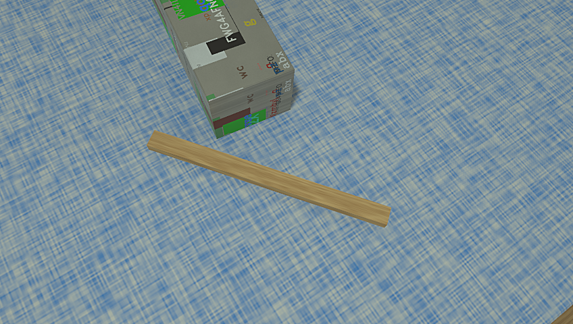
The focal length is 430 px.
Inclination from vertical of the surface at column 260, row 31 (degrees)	90
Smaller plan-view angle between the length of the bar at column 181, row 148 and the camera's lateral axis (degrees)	18
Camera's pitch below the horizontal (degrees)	67
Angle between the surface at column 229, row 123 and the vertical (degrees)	0
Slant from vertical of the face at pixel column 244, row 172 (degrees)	90
